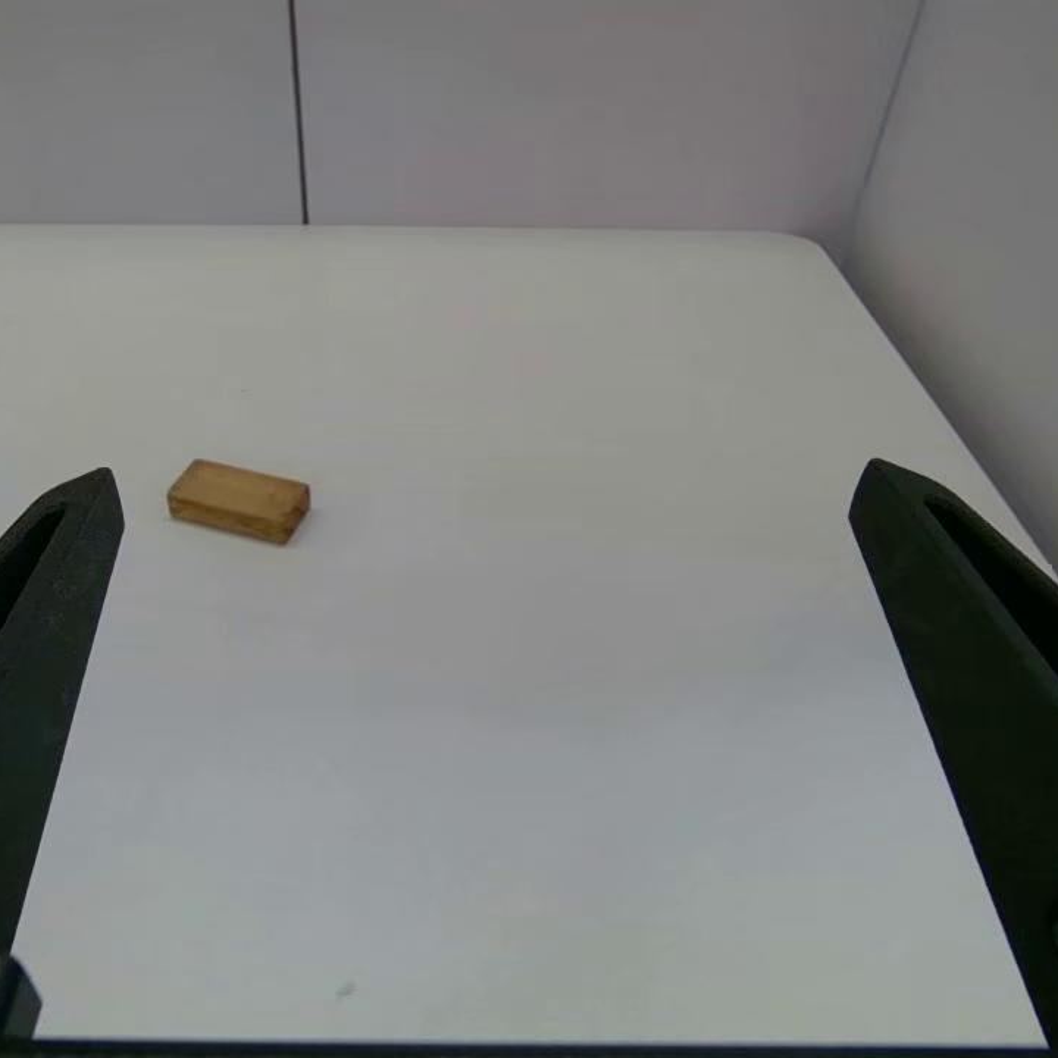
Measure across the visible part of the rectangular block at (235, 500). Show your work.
Actual size ≈ 5.9 cm
Edge pixels: (174, 485), (304, 517)
Apparent size = √((304 - 174)² + (517 - 485)²) = 134 px
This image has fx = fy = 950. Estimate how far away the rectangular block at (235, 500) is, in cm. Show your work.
Depth = focal length · actual size / apparent size = 950 · 5.9 / 134 = 41.8 cm
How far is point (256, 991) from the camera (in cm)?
25.6
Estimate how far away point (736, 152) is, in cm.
61.6
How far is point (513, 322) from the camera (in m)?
0.557
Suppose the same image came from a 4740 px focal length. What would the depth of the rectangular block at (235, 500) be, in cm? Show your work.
Depth = focal length · actual size / apparent size = 4740 · 5.9 / 134 = 208.7 cm
